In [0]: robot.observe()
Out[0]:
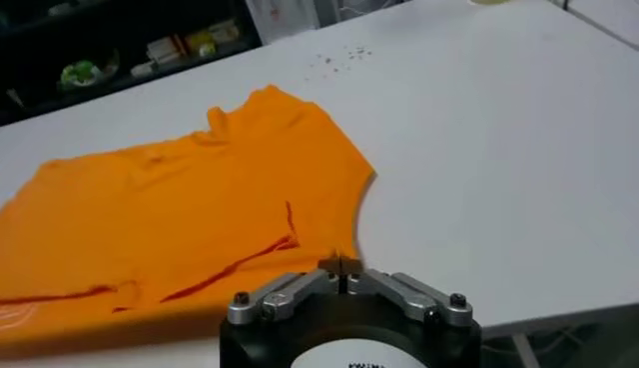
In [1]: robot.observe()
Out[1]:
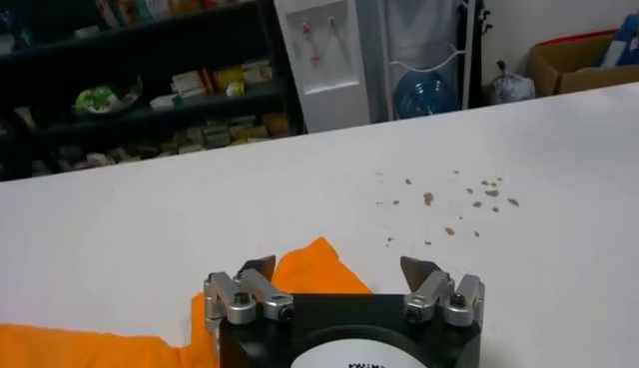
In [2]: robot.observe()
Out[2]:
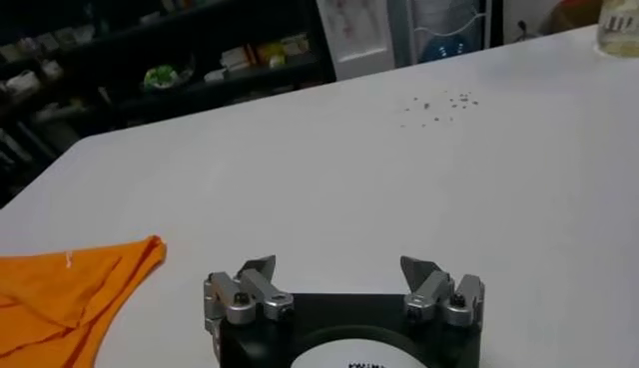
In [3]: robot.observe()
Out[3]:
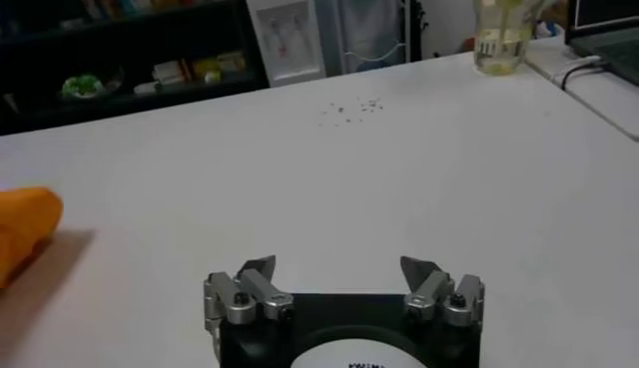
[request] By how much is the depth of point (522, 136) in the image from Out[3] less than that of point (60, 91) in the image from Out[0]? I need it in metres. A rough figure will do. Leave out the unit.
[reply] 1.45
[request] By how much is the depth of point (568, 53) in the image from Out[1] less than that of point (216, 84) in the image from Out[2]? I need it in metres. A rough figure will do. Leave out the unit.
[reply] 0.33
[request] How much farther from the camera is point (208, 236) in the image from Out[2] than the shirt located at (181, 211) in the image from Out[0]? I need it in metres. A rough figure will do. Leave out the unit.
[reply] 0.06
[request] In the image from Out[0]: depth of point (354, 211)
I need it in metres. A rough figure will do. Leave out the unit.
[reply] 0.31
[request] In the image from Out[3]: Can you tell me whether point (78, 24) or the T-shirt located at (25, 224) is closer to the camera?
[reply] T-shirt located at (25, 224)
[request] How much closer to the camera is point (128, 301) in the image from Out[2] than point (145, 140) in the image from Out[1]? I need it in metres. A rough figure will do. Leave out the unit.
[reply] 1.51
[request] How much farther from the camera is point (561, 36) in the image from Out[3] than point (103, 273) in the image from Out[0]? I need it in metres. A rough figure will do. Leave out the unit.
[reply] 0.30
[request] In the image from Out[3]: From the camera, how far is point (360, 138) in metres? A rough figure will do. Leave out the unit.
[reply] 0.49
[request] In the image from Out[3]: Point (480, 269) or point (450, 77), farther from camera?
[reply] point (450, 77)
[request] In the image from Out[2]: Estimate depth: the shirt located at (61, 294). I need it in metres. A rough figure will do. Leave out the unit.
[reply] 0.43
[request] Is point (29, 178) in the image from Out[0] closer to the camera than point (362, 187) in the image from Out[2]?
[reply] no
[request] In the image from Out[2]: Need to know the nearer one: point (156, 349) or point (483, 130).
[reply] point (156, 349)
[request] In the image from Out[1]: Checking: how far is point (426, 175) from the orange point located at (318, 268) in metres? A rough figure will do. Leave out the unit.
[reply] 0.15
